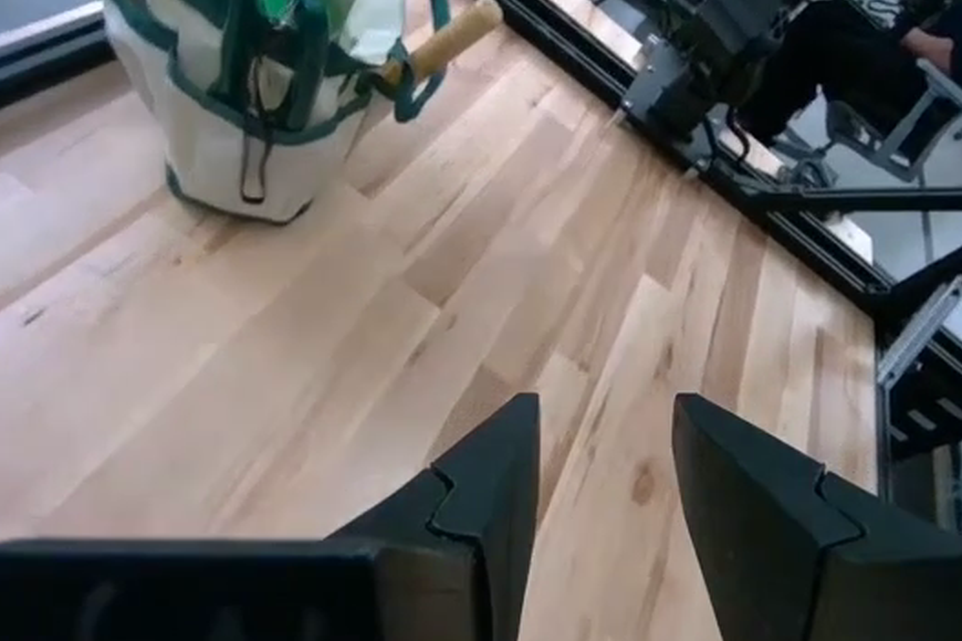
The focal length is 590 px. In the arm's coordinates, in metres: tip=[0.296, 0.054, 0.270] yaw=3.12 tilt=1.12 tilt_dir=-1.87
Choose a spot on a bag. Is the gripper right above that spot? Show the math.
Bag: pixel (260, 90)
Where the gripper would land: below the image
Gap right in the image ≈ -0.112 m
Gap up in the image ≈ 0.224 m
Image right, in the arm's axes = (cos(yaw), sin(yaw)) = (cos(3.12), sin(3.12)) = (-1.000, 0.022)
Image up, in the arm's axes = (-sin(yaw), cos(yaw)) = (-0.022, -1.000)
Move = gap right × image right + gap up × image up = -0.112 × (-1.000, 0.022) + 0.224 × (-0.022, -1.000) = (0.107, -0.226) m
New position = tip + move = (0.296, 0.054) + (0.107, -0.226) = (0.403, -0.172) m
Distance to move = √(0.107² + (-0.226)²) = 0.250 m
Lined up (within 0.02 m)? 0.250 ≥ 0.02, so no
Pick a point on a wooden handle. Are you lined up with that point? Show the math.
Wooden handle: pixel (479, 21)
Where the gripper would land: below the image
Gap right in the image ≈ -0.025 m
Gap up in the image ≈ 0.280 m
Image right, in the arm's axes = (cos(yaw), sin(yaw)) = (cos(3.12), sin(3.12)) = (-1.000, 0.022)
Image up, in the arm's axes = (-sin(yaw), cos(yaw)) = (-0.022, -1.000)
Move = gap right × image right + gap up × image up = -0.025 × (-1.000, 0.022) + 0.280 × (-0.022, -1.000) = (0.019, -0.281) m
New position = tip + move = (0.296, 0.054) + (0.019, -0.281) = (0.315, -0.227) m
Distance to move = √(0.019² + (-0.281)²) = 0.282 m
Lined up (within 0.02 m)? 0.282 ≥ 0.02, so no
